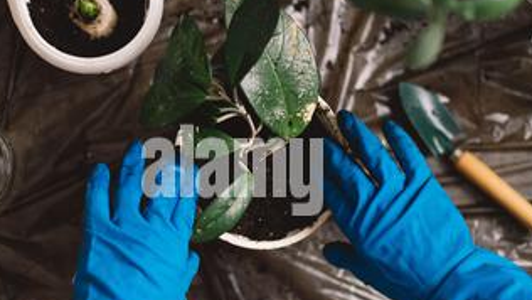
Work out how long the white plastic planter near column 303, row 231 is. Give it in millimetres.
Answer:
approximately 132 millimetres
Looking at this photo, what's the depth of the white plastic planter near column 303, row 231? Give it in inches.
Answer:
approximately 36 inches
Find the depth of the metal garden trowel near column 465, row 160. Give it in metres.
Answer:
approximately 0.98 metres
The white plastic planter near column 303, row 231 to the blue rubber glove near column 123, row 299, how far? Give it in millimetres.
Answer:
approximately 166 millimetres
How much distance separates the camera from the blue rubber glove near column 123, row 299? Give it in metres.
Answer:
approximately 0.92 metres
